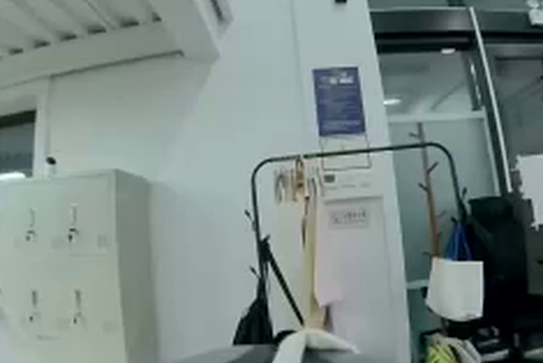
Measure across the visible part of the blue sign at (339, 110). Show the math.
Actual size ~ 45.2 cm
Opposite edges: (335, 68), (342, 135)
Size in pixels = sqrt((342 - 335)**2 + (135 - 68)**2) = 67 px
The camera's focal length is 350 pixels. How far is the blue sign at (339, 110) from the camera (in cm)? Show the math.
Distance = focal length * actual size / size in pixels = 350 * 45.2 / 67 = 236.1 cm
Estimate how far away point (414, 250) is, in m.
2.43
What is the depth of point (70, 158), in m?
2.23
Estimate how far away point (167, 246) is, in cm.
213.0
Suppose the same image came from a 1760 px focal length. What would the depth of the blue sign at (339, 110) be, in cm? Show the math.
Distance = focal length * actual size / size in pixels = 1760 * 45.2 / 67 = 1187.3 cm
